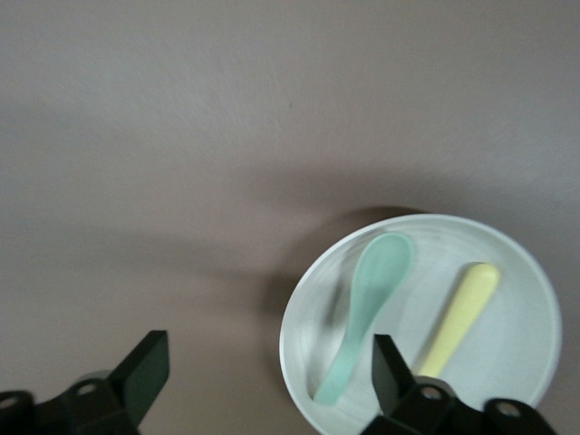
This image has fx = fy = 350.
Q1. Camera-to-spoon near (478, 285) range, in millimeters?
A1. approx. 256 millimeters

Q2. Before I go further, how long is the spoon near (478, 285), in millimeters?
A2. approx. 98 millimeters

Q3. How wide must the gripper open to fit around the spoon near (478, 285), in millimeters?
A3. approx. 20 millimeters

